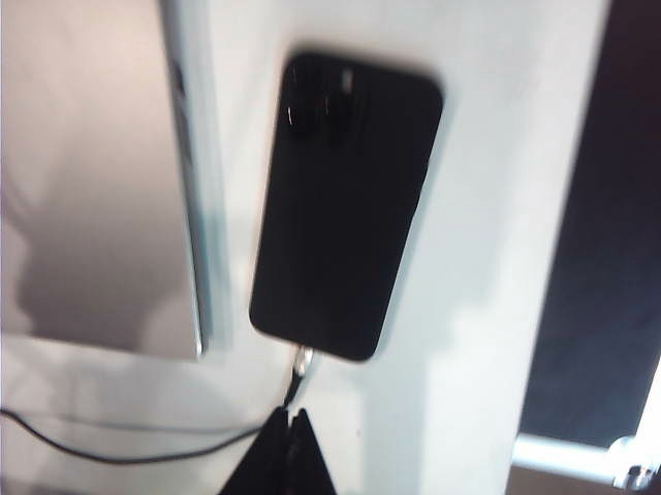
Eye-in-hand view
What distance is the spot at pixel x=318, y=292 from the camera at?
Roughly 26 cm.
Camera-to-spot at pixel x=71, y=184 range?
Roughly 27 cm.
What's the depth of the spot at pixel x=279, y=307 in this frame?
Roughly 27 cm.
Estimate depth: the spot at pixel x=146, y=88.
Roughly 23 cm.
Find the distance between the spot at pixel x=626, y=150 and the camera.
Roughly 22 cm.
